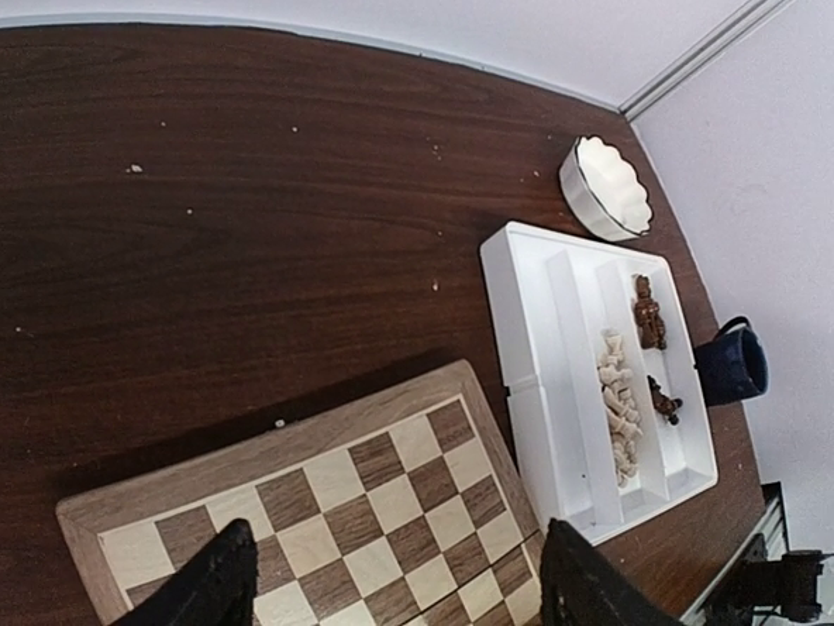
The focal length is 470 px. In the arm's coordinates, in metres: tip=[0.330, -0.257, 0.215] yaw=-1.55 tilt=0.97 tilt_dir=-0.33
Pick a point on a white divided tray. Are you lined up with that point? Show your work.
White divided tray: at (559, 288)
Spot straight below the gripper: (248, 521)
Gap right in the picture ≈ 0.261 m
Gap up in the picture ≈ 0.213 m
Picture right, in the arm's axes = (cos(yaw), sin(yaw)) = (cos(-1.55), sin(-1.55)) = (0.021, -1.000)
Picture up, in the arm's axes = (-sin(yaw), cos(yaw)) = (1.000, 0.021)
Move = gap right × picture right + gap up × picture up = 0.261 × (0.021, -1.000) + 0.213 × (1.000, 0.021) = (0.218, -0.257) m
Goal = tip + move = (0.330, -0.257) + (0.218, -0.257) = (0.548, -0.514) m
Length of the move = √(0.218² + (-0.257)²) = 0.337 m
Lined up (within 0.02 m)? 0.337 ≥ 0.02, so no
